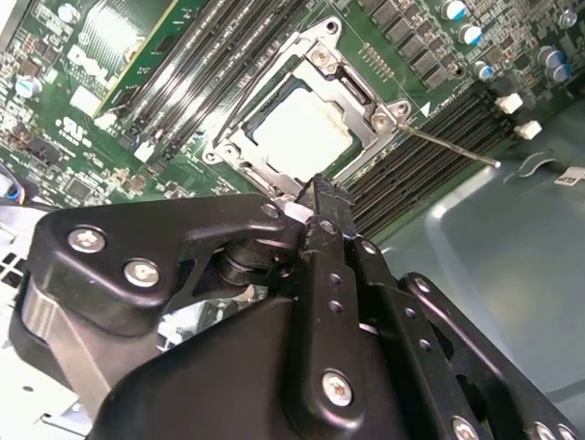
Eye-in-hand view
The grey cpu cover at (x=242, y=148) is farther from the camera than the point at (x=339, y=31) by 0.028 m.
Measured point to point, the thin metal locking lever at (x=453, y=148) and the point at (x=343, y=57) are 0.079 m apart.
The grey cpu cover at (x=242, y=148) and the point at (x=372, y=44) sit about 0.084 m from each other.
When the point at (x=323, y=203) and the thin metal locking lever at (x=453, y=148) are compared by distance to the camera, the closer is the point at (x=323, y=203).
